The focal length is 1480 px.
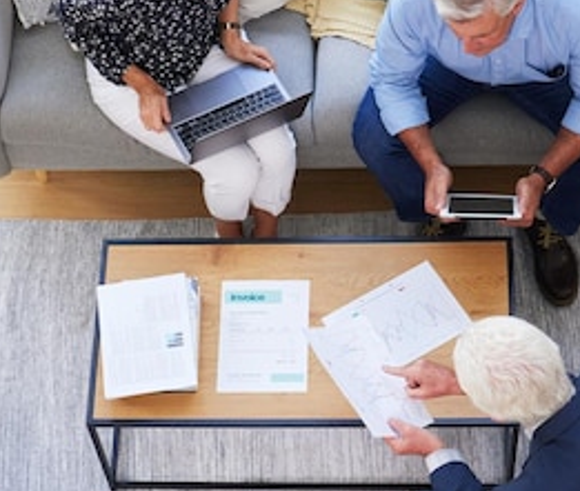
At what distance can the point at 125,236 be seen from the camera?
3541 mm

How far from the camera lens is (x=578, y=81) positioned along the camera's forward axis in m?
3.05

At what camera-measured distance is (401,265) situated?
3.05m

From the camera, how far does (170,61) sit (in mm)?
3210

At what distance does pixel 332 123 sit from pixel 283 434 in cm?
71

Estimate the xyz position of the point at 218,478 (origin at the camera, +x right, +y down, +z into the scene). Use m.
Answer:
(-0.16, 0.52, 3.29)

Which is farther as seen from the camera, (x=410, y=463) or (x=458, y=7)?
(x=410, y=463)

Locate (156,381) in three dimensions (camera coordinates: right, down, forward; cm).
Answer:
(-26, 27, 292)

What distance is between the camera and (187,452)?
3312 mm

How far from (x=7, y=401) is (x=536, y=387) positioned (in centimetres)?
145

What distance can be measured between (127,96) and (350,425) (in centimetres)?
91

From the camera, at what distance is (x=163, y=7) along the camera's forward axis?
3.13 m

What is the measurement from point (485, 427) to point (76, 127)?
1.13 meters

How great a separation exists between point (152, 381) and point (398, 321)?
1.66 feet

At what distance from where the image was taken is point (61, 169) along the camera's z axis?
3.61 meters

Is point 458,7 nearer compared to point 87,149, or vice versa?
point 458,7

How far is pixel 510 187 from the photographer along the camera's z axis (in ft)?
11.8

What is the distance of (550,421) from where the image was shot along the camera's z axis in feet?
7.95

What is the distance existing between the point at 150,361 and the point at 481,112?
93 cm

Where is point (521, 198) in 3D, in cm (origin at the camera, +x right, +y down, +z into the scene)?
(49, -10, 313)
